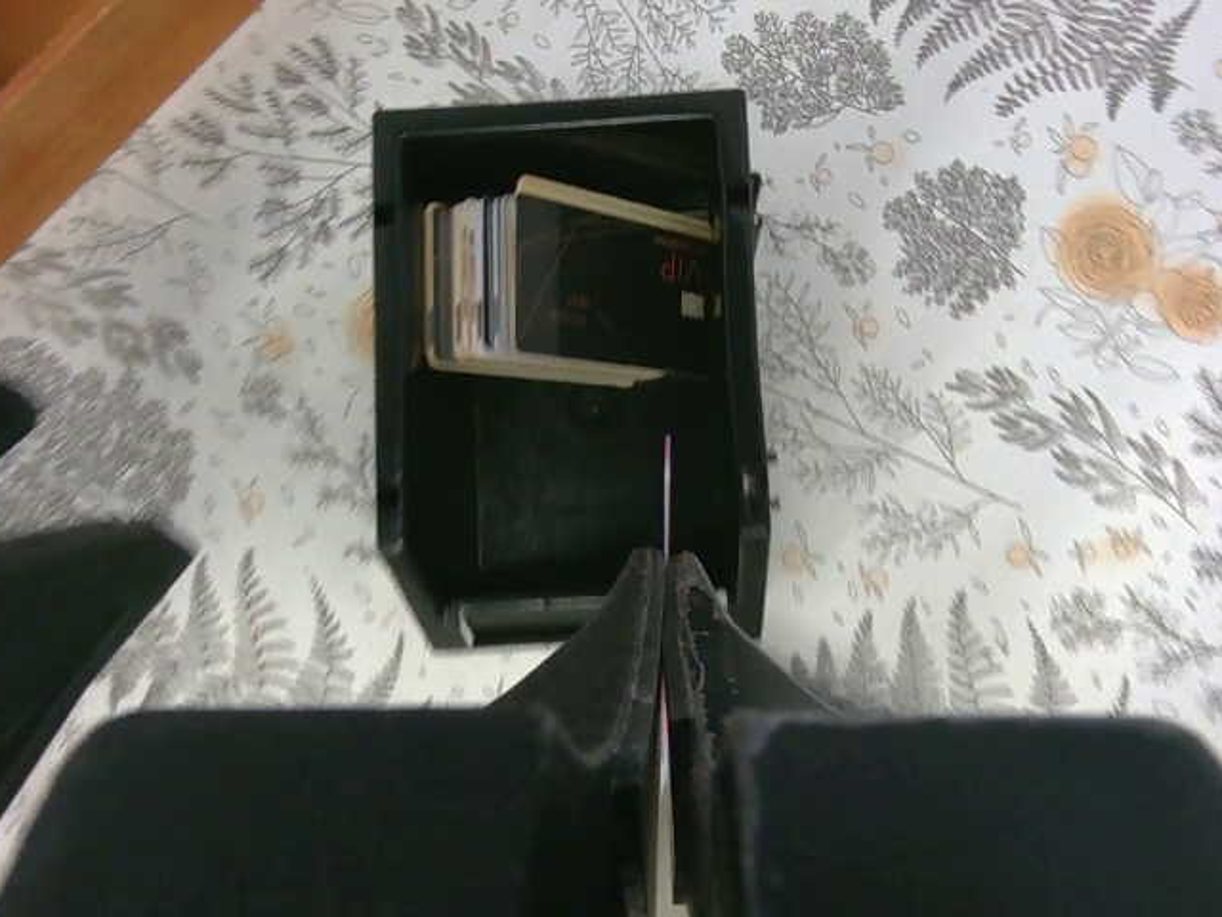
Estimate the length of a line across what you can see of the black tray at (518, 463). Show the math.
True size ≈ 11.8 cm
Edges: (376, 377), (756, 363)
Size in pixels = sqrt((756 - 376)^2 + (377 - 363)^2) = 380 px
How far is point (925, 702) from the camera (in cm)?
32.1
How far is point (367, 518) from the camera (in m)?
0.334
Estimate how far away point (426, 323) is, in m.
0.269
